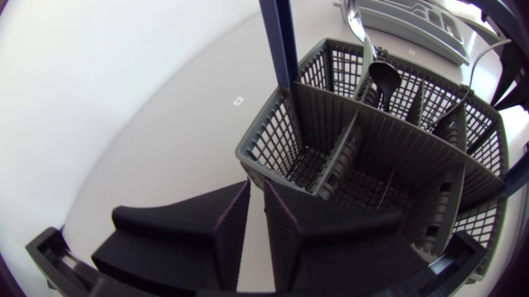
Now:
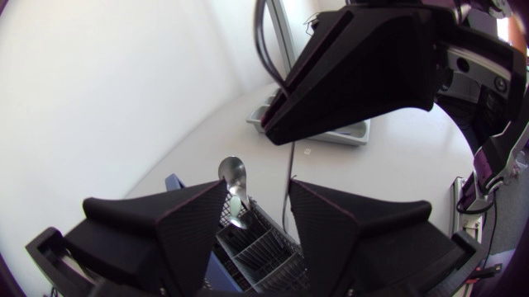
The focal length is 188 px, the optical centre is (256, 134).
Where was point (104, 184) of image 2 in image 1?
[124, 81]
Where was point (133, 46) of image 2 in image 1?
out of view
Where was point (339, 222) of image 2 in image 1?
on the gripper
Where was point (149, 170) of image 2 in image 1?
[187, 61]
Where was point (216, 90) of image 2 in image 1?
out of view
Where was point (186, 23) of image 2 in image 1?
out of view
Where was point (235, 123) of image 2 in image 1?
[309, 11]
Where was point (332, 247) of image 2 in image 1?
on the gripper
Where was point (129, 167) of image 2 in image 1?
[161, 56]
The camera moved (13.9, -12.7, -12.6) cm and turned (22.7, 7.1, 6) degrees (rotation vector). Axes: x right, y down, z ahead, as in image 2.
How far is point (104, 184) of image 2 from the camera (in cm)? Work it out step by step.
Match in image 1: (124, 81)
Lens distortion: too large to triangulate
Depth ≈ 48.3 cm
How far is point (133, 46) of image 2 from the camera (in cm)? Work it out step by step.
Match in image 1: out of view, so can't triangulate
Depth ≈ 49.8 cm
